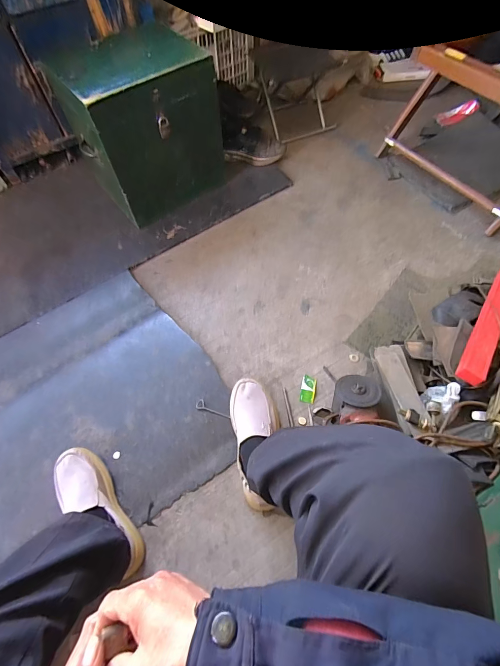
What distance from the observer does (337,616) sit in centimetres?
23.4

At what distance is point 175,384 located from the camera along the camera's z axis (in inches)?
29.83

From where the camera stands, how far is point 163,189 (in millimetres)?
941

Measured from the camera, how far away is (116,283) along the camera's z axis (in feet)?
2.924

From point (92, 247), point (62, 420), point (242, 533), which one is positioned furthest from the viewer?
point (92, 247)

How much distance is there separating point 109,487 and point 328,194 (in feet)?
3.125

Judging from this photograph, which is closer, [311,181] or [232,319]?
[232,319]

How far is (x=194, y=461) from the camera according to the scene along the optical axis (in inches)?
26.69

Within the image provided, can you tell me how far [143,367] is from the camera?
2.550 ft

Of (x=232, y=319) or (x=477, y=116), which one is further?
(x=477, y=116)

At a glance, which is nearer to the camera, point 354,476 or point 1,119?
point 354,476

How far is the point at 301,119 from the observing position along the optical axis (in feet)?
3.758

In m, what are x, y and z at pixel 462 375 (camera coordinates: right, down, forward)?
(0.413, 0.082, 0.656)

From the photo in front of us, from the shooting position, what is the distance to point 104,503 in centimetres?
58.9

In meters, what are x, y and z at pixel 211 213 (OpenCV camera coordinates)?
(-0.115, -0.354, 1.000)

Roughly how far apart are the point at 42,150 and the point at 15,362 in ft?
2.242

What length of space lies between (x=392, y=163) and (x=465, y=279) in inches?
17.69

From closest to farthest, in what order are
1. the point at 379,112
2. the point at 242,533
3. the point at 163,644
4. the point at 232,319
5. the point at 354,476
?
1. the point at 163,644
2. the point at 354,476
3. the point at 242,533
4. the point at 232,319
5. the point at 379,112

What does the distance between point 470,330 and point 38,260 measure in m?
1.077

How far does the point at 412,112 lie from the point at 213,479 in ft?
3.667

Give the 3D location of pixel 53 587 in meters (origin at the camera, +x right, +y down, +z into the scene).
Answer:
(-0.251, 0.325, 0.432)

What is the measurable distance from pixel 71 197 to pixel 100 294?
0.384m

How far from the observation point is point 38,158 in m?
1.053
